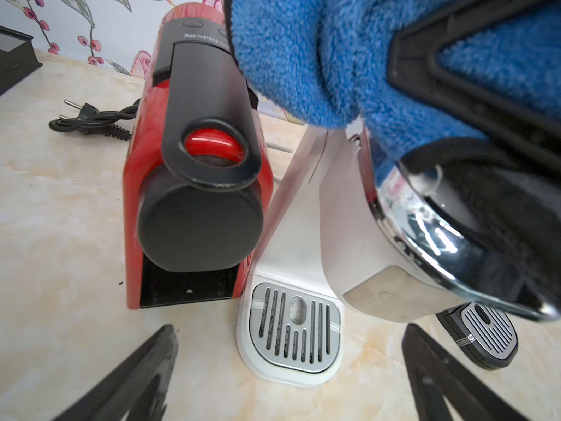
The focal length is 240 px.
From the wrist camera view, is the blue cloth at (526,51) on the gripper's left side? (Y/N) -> N
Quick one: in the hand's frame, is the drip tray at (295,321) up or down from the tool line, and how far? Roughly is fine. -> down 13 cm
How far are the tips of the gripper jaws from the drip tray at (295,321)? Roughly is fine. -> 17 cm
